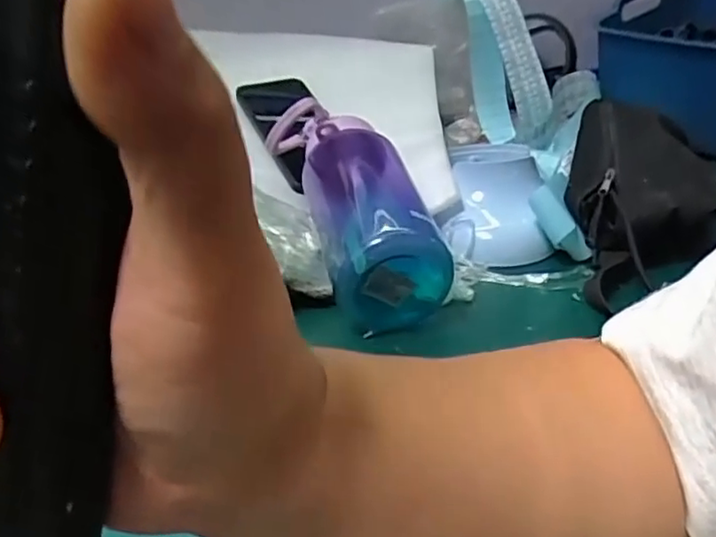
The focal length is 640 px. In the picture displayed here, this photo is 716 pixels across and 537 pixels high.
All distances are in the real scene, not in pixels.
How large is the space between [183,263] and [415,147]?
0.549 meters

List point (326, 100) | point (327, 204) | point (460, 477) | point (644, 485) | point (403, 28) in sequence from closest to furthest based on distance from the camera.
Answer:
1. point (460, 477)
2. point (644, 485)
3. point (327, 204)
4. point (326, 100)
5. point (403, 28)

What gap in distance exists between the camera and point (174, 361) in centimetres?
12.7

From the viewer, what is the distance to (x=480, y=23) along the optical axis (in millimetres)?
801

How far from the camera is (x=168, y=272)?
0.398 ft

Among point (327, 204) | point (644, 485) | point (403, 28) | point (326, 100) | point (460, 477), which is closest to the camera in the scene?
point (460, 477)

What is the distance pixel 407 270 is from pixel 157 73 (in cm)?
35.2

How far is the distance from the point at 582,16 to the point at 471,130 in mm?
383

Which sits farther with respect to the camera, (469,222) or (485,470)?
(469,222)

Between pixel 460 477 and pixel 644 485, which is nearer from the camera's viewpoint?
pixel 460 477

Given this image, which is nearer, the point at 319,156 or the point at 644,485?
the point at 644,485

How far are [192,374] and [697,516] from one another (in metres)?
0.194

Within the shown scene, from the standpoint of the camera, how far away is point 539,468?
211 millimetres

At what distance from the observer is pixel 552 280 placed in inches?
20.48

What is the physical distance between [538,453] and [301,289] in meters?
0.318

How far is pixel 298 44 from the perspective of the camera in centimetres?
72.3

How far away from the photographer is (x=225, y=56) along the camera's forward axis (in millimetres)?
693

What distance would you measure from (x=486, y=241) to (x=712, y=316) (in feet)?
1.172

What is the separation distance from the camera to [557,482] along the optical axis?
0.695 feet

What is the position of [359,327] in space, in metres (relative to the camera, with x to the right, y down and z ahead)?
(0.001, 0.044, 0.468)

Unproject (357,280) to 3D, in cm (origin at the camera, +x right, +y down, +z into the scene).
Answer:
(0.0, 0.8, 43.6)

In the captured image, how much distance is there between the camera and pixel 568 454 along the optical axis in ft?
0.707

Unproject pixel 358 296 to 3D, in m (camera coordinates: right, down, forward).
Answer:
(0.001, 0.019, 0.449)
